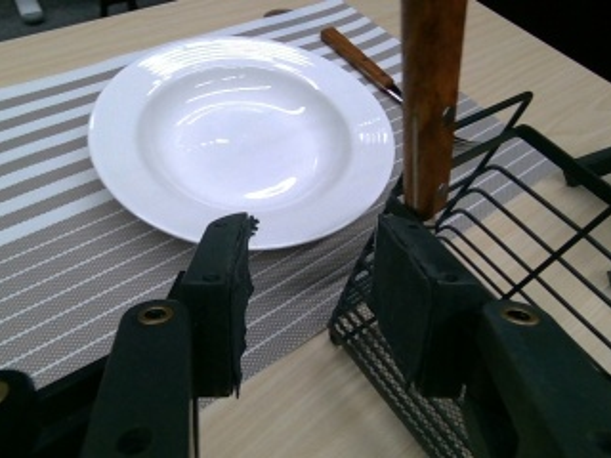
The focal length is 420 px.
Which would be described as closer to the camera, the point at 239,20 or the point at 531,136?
the point at 531,136

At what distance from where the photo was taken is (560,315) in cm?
28.0

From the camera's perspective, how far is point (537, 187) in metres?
0.346

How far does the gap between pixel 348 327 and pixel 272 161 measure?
0.138 meters

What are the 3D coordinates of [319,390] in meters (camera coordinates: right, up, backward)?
(0.008, -0.089, -0.228)

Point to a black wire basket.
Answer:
(506, 237)

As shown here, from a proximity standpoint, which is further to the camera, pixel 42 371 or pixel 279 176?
pixel 279 176

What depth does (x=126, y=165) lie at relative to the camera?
25.6 cm

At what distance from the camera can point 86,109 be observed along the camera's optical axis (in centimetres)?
32.0

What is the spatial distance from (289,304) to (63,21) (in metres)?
1.639

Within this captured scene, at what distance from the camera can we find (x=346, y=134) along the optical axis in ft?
1.021

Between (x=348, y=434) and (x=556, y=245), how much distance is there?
211mm

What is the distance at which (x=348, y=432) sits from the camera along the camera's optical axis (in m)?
0.219

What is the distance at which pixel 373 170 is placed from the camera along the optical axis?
283 millimetres

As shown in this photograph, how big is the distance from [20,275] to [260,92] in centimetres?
21.9

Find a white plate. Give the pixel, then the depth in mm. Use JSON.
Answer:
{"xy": [243, 134], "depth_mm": 319}

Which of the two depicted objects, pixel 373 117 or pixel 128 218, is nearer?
pixel 128 218

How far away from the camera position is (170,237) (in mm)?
267

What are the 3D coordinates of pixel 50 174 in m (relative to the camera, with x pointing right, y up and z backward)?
(-0.179, 0.038, -0.279)
